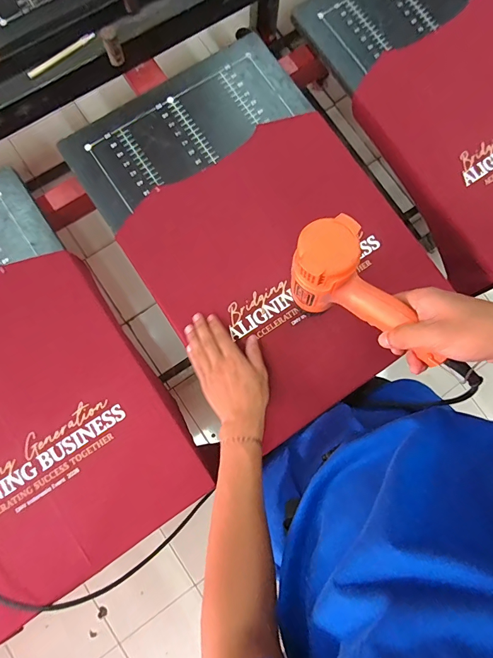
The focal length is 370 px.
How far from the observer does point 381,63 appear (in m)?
0.665

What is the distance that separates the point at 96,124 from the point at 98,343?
14.88 inches

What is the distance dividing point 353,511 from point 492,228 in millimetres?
553

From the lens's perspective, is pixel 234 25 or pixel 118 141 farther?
pixel 234 25

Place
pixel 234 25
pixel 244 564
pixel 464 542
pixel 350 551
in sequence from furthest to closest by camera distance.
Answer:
pixel 234 25 → pixel 244 564 → pixel 350 551 → pixel 464 542

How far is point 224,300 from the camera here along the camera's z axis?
58.2 cm

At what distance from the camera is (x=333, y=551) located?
333 millimetres

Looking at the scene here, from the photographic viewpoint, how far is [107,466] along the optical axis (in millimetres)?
535

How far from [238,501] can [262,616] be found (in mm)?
104

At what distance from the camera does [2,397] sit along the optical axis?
21.38 inches

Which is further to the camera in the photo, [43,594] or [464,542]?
[43,594]

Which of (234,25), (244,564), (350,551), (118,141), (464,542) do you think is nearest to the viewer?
(464,542)

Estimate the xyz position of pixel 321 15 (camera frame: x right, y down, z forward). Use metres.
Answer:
(0.137, -0.571, 0.677)

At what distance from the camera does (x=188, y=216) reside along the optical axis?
59.2 cm

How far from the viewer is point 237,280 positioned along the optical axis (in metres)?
0.588

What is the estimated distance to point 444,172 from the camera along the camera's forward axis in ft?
2.072

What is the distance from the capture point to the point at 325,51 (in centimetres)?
67.5

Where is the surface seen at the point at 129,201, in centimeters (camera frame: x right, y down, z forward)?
(-19.0, -20.7, 60.3)

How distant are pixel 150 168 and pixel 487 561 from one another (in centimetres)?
63.7

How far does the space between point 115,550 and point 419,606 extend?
43.5 cm

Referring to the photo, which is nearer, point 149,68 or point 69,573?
point 69,573

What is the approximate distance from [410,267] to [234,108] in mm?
401

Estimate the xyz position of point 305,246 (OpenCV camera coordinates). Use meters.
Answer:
(0.055, -0.077, 0.349)
